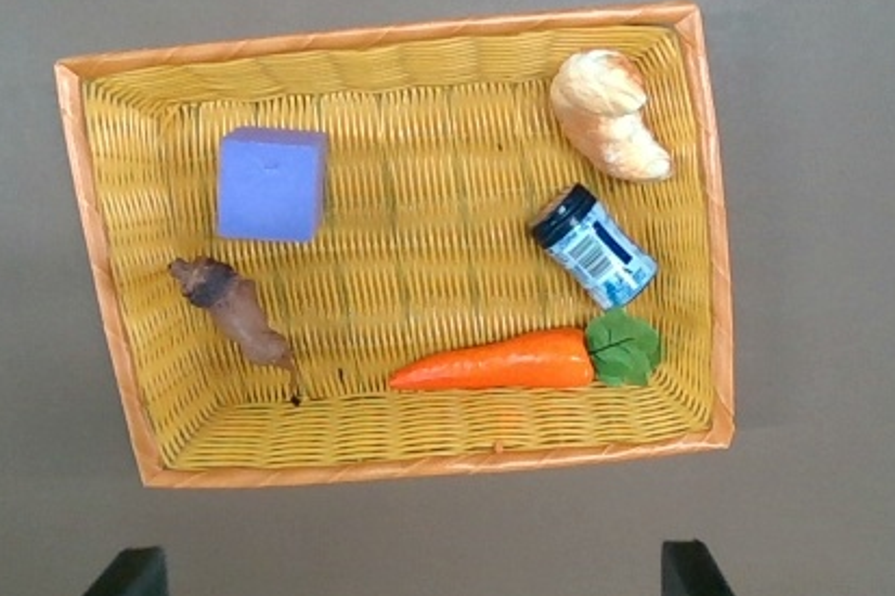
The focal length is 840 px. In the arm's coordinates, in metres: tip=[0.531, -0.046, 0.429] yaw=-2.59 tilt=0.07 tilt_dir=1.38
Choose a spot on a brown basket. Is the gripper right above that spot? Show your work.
Brown basket: pixel (421, 263)
Spot straight below the gripper: (481, 234)
Gap right in the picture ≈ -0.041 m
Gap up in the picture ≈ -0.019 m
Picture right, in the arm's axes = (cos(yaw), sin(yaw)) = (cos(-2.59), sin(-2.59)) = (-0.852, -0.524)
Picture up, in the arm's axes = (-sin(yaw), cos(yaw)) = (0.524, -0.852)
Move = gap right × picture right + gap up × picture up = -0.041 × (-0.852, -0.524) + (-0.019) × (0.524, -0.852) = (0.025, 0.038) m
New position = tip + move = (0.531, -0.046) + (0.025, 0.038) = (0.556, -0.008) m
Distance to move = √(0.025² + 0.038²) = 0.045 m
Lined up (within 0.02 m)? 0.045 ≥ 0.02, so no
